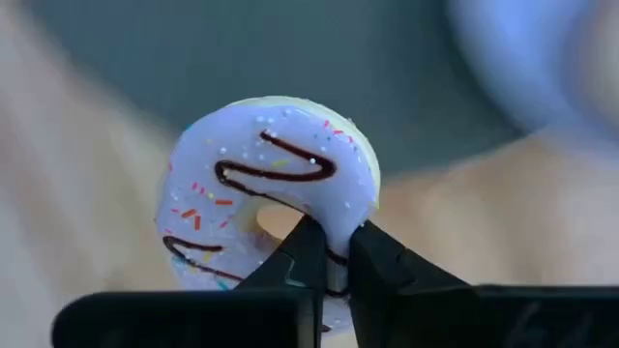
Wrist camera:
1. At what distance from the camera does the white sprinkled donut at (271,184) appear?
9.2 centimeters
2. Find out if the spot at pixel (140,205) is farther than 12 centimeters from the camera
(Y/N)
Y
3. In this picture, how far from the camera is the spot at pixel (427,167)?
17.2 centimeters
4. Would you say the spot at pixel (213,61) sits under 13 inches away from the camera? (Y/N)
Y
